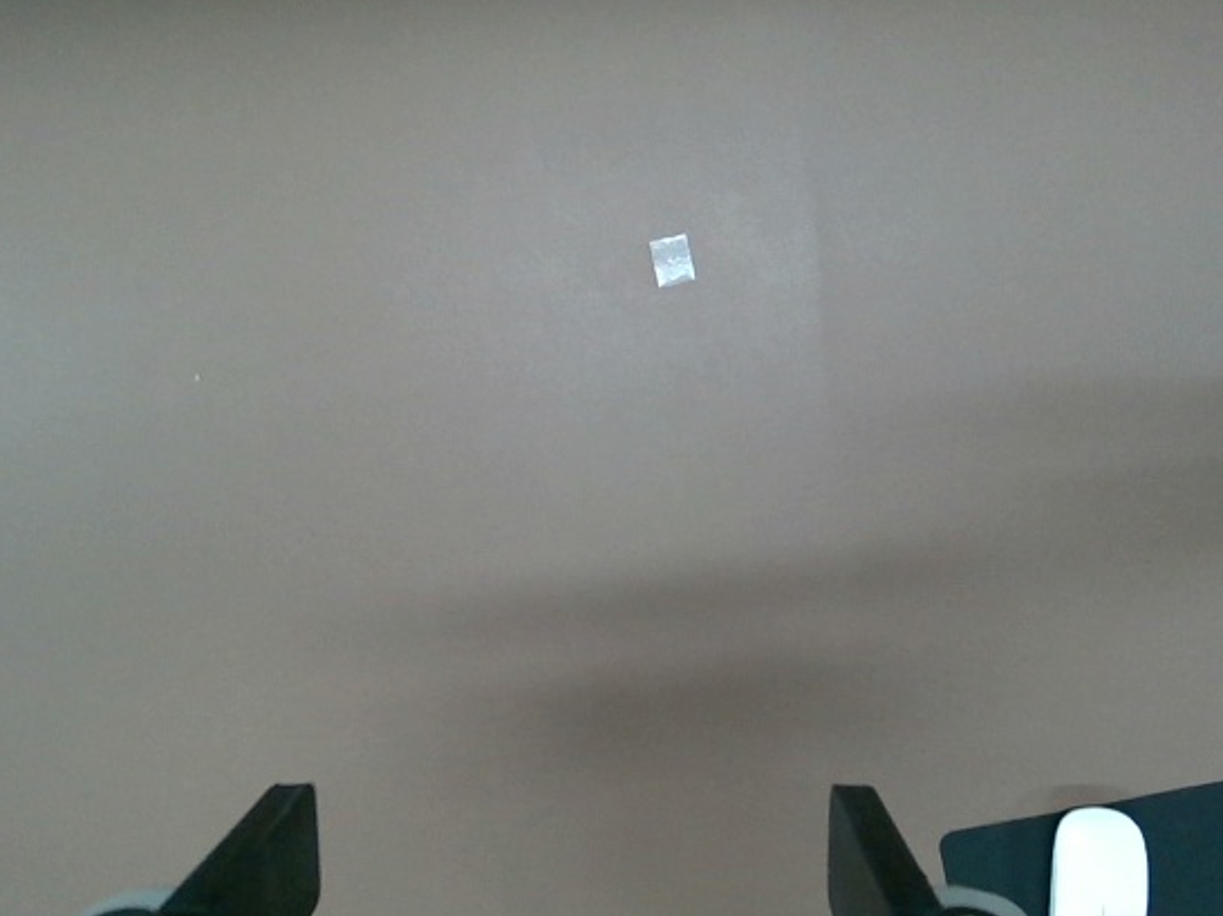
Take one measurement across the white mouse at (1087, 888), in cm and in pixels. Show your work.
Physical span ≈ 5.8 cm
Edge pixels: (1051, 887), (1147, 891)
Apparent span = √((1147 - 1051)² + (891 - 887)²) = 96 px
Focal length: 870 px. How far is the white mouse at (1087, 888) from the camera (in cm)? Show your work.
Depth = focal length · physical span / apparent span = 870 · 5.8 / 96 = 52.6 cm
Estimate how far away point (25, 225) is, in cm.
58.4
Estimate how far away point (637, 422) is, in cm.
57.0
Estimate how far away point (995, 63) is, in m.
0.53
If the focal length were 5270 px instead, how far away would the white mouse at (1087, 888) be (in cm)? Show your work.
Depth = focal length · physical span / apparent span = 5270 · 5.8 / 96 = 318.4 cm
